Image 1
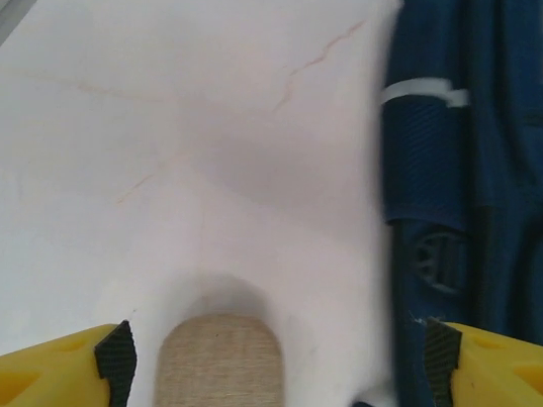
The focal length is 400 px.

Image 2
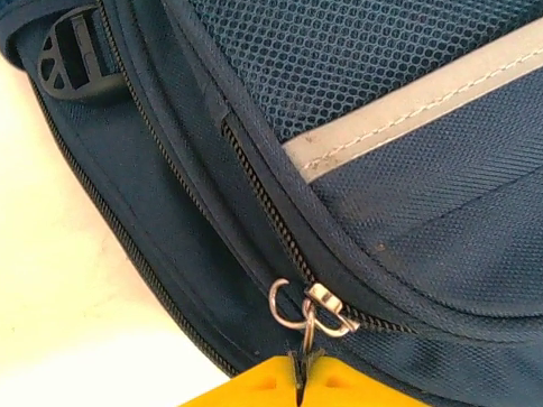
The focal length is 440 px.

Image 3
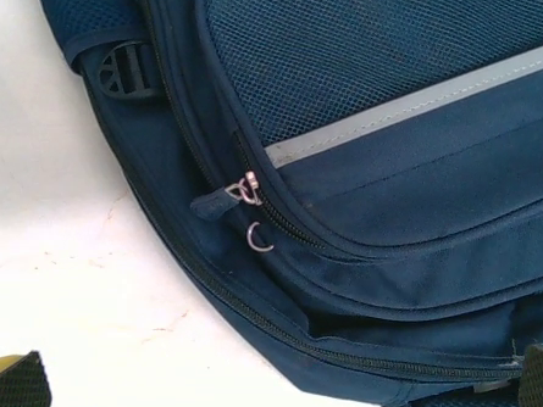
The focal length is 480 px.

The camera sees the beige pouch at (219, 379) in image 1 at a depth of 182 mm.
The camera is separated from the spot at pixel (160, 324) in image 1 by 217 mm.
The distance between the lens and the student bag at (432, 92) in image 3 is 196 mm.
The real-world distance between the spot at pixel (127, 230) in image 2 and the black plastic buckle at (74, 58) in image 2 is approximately 60 mm.
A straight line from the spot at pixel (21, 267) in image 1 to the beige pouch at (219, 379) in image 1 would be 129 mm long.
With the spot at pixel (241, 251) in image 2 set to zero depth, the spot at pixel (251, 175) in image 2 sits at -21 mm.
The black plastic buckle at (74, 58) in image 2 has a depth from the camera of 151 mm.
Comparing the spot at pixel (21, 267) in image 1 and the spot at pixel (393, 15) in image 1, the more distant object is the spot at pixel (393, 15) in image 1.
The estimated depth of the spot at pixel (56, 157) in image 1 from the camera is 237 mm.
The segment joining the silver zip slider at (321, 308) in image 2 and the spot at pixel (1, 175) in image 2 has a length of 144 mm.
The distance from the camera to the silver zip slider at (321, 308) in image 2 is 98 mm.
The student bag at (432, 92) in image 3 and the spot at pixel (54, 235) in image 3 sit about 195 mm from each other.
